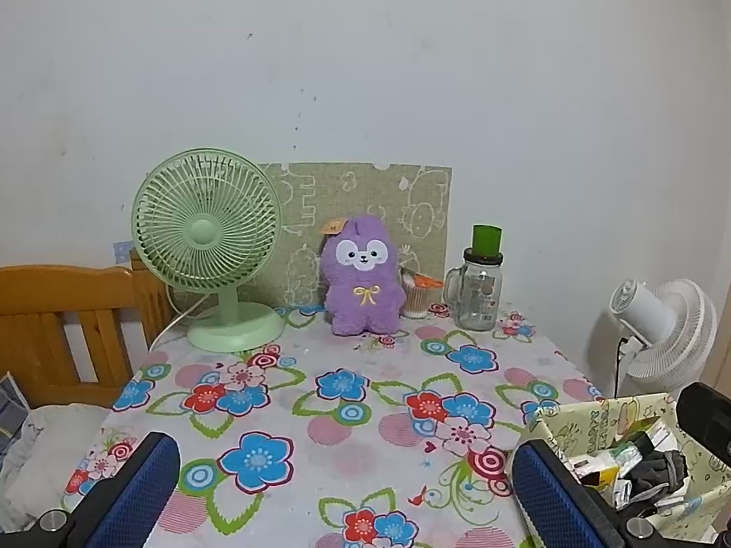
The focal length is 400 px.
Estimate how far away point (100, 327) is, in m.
0.768
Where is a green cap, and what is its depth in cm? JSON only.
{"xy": [486, 235], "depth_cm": 65.9}
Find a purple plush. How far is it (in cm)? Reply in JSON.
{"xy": [359, 258], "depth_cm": 69.6}
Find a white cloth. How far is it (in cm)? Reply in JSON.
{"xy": [58, 435], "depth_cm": 53.9}
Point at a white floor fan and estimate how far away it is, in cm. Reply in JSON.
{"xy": [671, 323], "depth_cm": 69.2}
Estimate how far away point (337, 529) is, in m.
0.340
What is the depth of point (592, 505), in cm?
7.3
